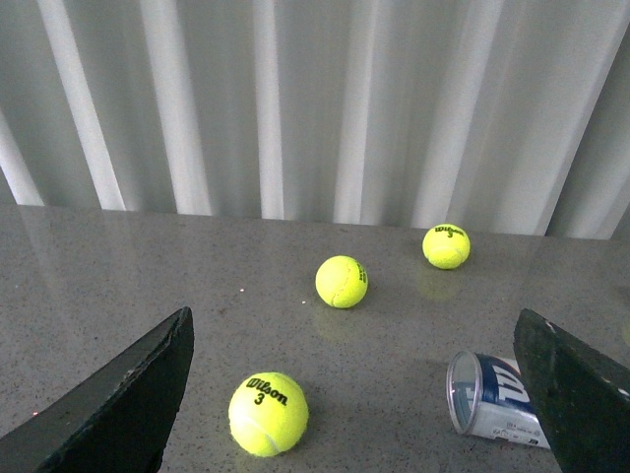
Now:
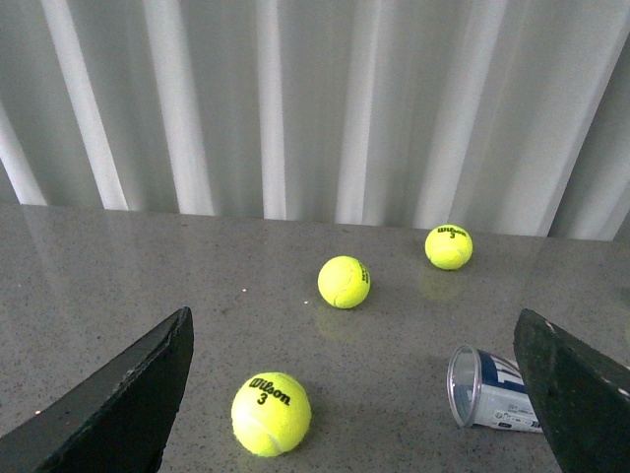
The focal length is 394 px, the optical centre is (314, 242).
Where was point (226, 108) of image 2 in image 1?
[224, 108]
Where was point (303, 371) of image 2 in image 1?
[301, 371]
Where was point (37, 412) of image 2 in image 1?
[35, 413]
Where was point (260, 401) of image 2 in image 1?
[257, 401]
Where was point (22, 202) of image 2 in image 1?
[19, 202]
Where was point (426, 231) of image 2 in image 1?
[424, 230]
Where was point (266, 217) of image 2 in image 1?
[263, 217]
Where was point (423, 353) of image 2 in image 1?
[421, 352]
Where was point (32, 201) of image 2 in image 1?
[30, 202]
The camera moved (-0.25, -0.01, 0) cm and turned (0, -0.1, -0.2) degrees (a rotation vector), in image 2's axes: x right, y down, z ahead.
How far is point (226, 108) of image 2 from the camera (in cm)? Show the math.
Same point in image 1: (224, 108)
Lens distortion: small
Corrected for the turn = (224, 108) rotated by (0, 0.1, 0.2) degrees = (225, 108)
Disparity in x = 225 - 226 = -1 px, too small to triangulate
Depth ≈ 62.8 cm
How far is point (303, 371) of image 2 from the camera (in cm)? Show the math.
Same point in image 1: (301, 371)
Lens distortion: small
Corrected for the turn = (301, 371) rotated by (0, 0.1, 0.2) degrees = (301, 371)
Disparity in x = 301 - 303 = -2 px, too small to triangulate
Depth ≈ 42.3 cm
